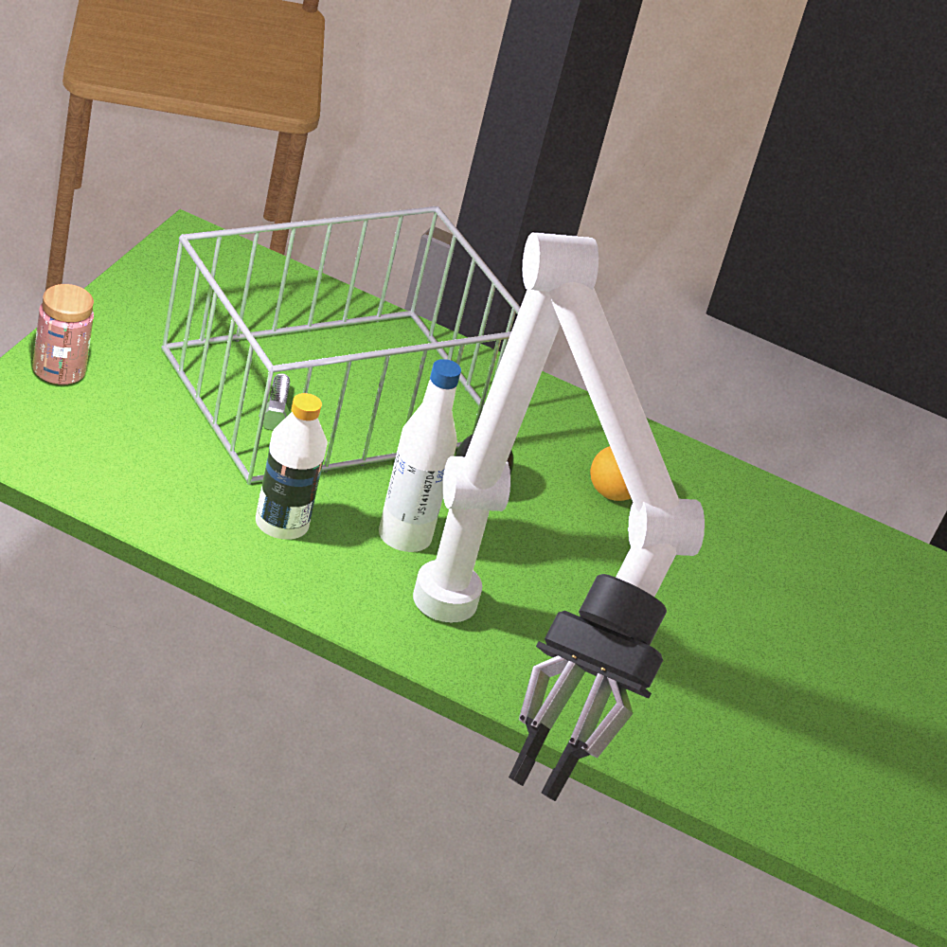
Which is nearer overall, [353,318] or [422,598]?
[422,598]

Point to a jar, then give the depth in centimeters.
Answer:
(63, 334), 280.0 centimeters

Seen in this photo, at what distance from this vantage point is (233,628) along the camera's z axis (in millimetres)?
3952

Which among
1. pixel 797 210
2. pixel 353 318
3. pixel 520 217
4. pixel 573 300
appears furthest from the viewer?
pixel 797 210

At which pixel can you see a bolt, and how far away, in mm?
(276, 402), 2857 mm

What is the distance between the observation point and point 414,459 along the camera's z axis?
2.675 metres

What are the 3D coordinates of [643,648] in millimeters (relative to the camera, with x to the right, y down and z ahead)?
(157, 162, 2329)

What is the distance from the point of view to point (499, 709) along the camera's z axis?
101.82 inches

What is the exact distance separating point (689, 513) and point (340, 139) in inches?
114.76

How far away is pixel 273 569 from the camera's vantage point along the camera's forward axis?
2682 mm

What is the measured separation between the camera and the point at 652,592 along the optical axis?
2364mm

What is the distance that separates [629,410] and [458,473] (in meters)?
0.275

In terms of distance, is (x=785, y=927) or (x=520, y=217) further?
(x=520, y=217)

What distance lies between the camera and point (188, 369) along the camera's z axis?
2.923 metres

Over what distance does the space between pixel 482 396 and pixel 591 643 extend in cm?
58.2

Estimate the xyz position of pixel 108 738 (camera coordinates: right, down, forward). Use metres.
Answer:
(-0.538, 0.390, 3.712)

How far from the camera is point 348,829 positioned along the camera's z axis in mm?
3671

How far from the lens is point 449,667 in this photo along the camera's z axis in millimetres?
2620

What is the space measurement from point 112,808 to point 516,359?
1.435 m
